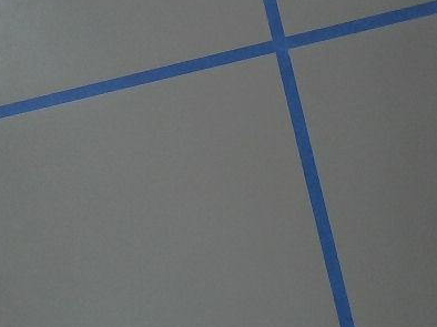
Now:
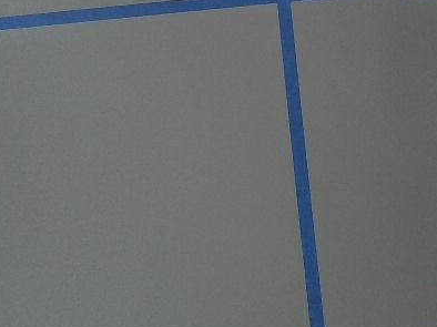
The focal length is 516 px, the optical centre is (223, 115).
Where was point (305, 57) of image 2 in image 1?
[309, 100]
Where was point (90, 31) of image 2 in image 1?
[102, 104]
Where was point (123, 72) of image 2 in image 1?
[138, 139]
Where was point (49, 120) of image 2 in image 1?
[75, 193]
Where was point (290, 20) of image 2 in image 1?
[289, 67]
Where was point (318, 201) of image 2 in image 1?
[342, 240]
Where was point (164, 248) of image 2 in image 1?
[199, 304]
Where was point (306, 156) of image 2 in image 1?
[324, 198]
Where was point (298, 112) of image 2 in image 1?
[310, 155]
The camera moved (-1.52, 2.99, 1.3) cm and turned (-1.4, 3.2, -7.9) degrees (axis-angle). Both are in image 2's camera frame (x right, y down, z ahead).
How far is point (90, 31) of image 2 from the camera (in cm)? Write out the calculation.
Match in image 1: (102, 104)
Lens distortion: small
With the camera's turn undone = (102, 104) rotated by (1.4, -3.2, 7.9) degrees = (75, 72)
Shift in y = 72 - 31 = 41 px
Pixels from centre = 72 - 115 = -43 px
Depth = (focal length * move down - pixels from centre * move ahead) / shift = (516 * 2.99 - (-43) * 1.3) / 41 = (1542.84 - (-55.9)) / 41 = 1598.74 / 41 = 39.0 cm
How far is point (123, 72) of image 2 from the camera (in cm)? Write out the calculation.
Match in image 1: (138, 139)
Lens distortion: small
With the camera's turn undone = (138, 139) rotated by (1.4, -3.2, 7.9) degrees = (107, 113)
Shift in y = 113 - 72 = 41 px
Pixels from centre = 113 - 115 = -2 px
Depth = (focal length * move down - pixels from centre * move ahead) / shift = (516 * 2.99 - (-2) * 1.3) / 41 = (1542.84 - (-2.6)) / 41 = 1545.44 / 41 = 37.7 cm
